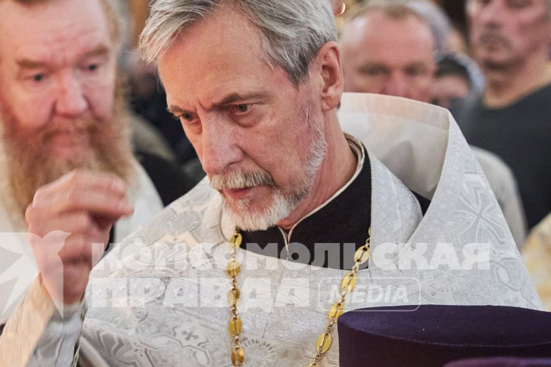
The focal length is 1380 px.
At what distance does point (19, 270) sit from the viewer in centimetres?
261

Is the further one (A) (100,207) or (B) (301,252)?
(B) (301,252)

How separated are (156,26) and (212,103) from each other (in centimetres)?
14

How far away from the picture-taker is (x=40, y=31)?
2.73m

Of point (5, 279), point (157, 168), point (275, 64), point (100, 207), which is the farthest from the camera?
point (157, 168)

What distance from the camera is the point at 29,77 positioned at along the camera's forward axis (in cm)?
274

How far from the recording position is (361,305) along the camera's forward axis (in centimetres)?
215

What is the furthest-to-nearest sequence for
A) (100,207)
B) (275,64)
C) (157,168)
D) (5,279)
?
1. (157,168)
2. (5,279)
3. (275,64)
4. (100,207)

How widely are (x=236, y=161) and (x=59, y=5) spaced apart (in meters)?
0.86

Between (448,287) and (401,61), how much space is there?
5.35ft

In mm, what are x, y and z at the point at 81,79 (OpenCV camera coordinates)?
(-386, -206, 2757)

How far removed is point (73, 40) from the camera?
2736 mm

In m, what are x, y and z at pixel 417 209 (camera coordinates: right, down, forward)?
(0.24, 0.04, 2.30)

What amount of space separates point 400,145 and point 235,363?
507 millimetres

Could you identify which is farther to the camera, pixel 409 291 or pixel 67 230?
pixel 409 291

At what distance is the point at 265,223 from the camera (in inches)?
83.2

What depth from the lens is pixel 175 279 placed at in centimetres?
223

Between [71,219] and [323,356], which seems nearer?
[71,219]

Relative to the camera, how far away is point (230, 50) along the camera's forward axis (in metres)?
2.04

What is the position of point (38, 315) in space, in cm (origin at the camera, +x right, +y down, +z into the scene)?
(-32, 18, 188)

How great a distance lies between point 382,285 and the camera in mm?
2176

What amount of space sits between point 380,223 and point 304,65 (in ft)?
0.95

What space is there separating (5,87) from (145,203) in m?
0.37
